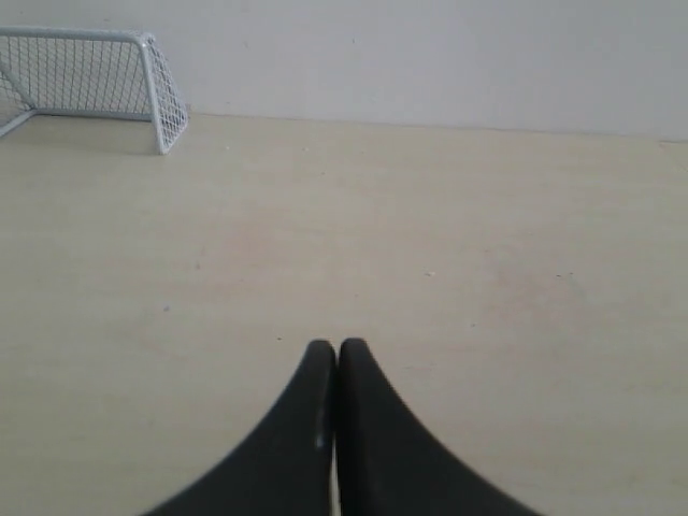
Operator: depth of point (x=266, y=191)
I need it in inches. Reply in plain English.
Robot: Close to 20.8 inches.
Operator: Compute the depth of point (x=515, y=424) in camera coordinates. I need it in inches. Reply in plain English.
Robot: About 12.5 inches.
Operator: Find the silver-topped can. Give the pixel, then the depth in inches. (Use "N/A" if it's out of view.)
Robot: N/A
Operator: Can you see the goal? Return a boolean.
Robot: True
